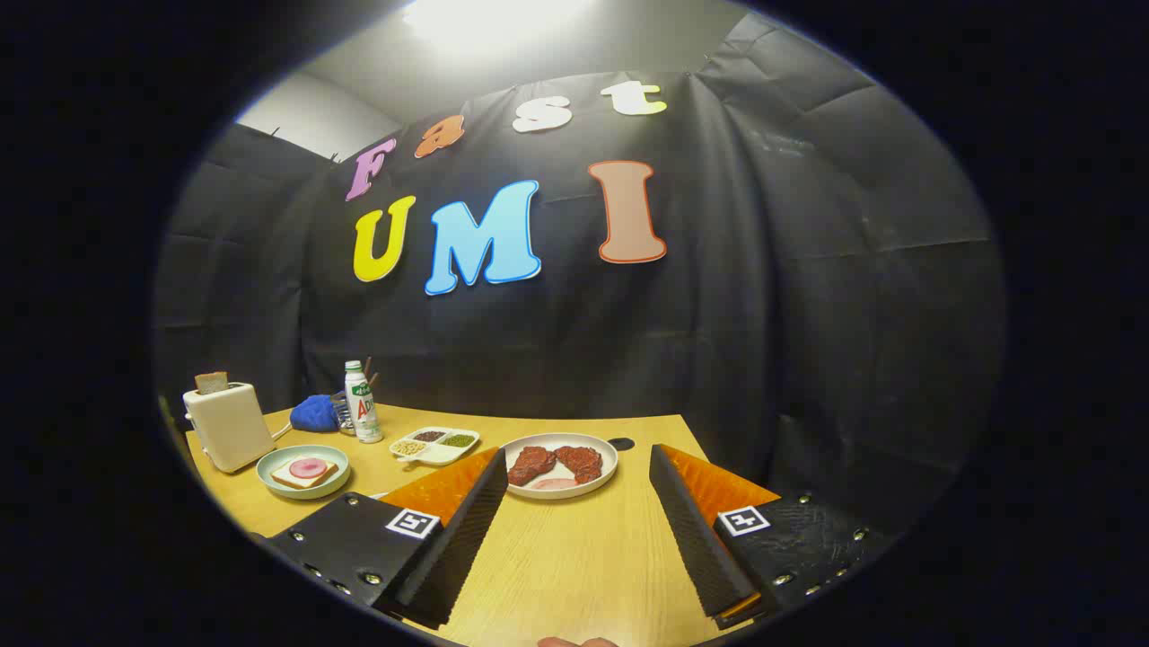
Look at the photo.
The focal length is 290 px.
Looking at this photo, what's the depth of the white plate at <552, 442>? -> 494 mm
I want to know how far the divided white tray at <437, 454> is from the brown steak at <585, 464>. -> 277 mm
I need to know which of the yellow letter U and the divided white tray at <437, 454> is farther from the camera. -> the yellow letter U
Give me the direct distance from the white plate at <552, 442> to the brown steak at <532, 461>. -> 87 mm
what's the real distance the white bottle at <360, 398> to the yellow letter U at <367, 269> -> 577 mm
